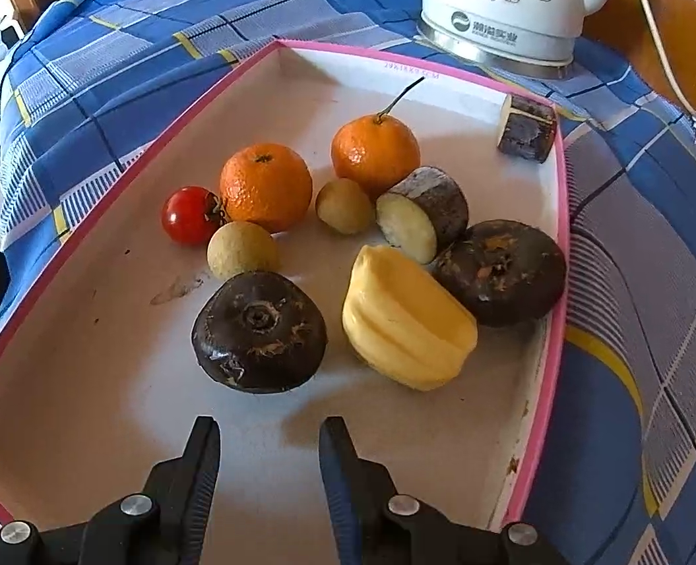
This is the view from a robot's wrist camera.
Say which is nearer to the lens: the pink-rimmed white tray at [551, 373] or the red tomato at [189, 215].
The pink-rimmed white tray.
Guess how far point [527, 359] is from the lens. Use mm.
141 mm.
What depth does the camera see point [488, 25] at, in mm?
262 mm.
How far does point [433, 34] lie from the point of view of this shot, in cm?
30.7 cm.
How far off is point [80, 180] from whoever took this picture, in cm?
20.3 cm.
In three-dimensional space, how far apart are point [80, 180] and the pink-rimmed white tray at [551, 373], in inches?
10.2 in.
